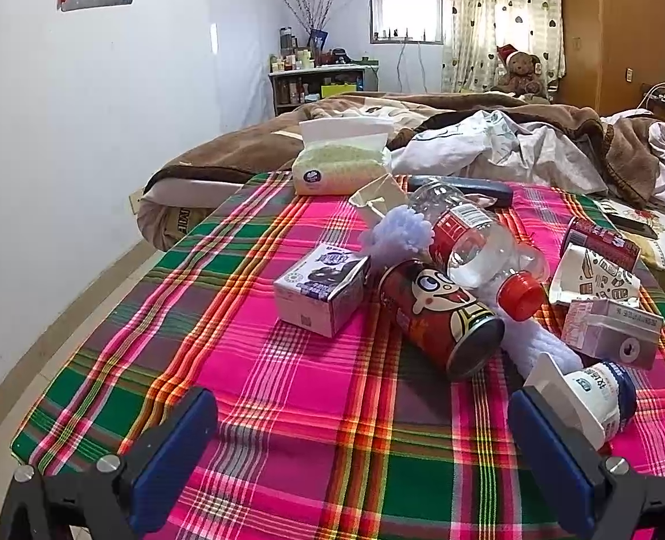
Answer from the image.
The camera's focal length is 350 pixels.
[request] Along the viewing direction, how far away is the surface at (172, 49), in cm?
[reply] 134.1 cm or so.
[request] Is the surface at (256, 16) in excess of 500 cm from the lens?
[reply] No
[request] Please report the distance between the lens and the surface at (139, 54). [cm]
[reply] Its depth is about 116.1 cm.
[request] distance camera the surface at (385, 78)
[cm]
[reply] 246.5 cm from the camera.
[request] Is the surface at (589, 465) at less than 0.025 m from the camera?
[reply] No
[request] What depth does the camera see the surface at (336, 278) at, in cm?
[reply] Roughly 26.4 cm.
